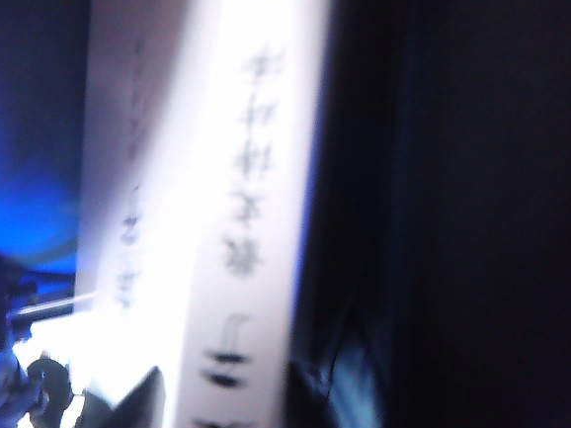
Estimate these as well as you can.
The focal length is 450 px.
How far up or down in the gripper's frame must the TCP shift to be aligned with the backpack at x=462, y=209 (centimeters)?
Up: 2 cm.

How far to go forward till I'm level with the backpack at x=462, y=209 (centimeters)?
3 cm.

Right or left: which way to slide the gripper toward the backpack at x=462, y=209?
Right.

